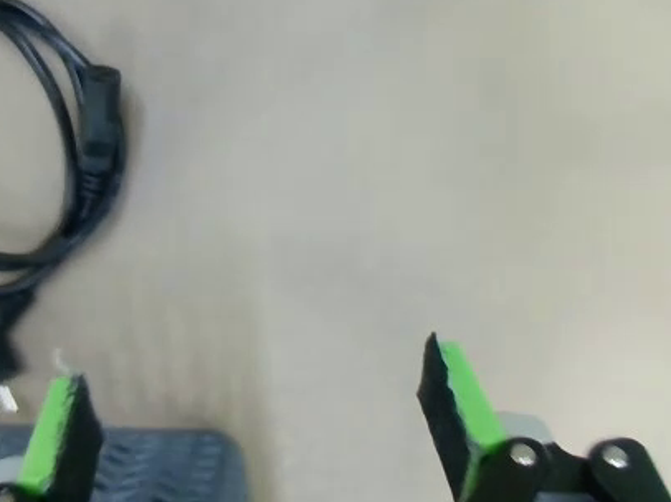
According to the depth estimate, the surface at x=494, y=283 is 0.291 meters from the camera.
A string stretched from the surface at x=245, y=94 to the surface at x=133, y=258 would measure 0.098 meters.
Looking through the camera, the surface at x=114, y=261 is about 0.285 meters away.
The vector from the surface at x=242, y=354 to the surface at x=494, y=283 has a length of 0.131 meters.
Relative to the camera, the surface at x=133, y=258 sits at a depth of 0.285 meters.
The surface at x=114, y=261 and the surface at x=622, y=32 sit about 0.281 meters from each other.
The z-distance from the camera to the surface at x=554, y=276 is 0.291 meters.
